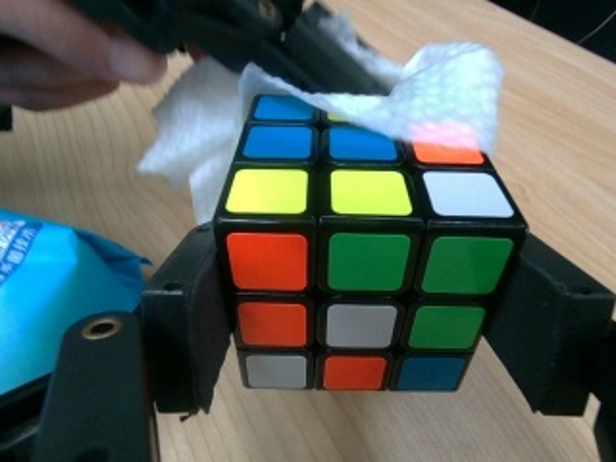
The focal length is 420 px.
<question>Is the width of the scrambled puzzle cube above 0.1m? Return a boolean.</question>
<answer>False</answer>
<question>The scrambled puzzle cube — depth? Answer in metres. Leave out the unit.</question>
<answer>0.077</answer>
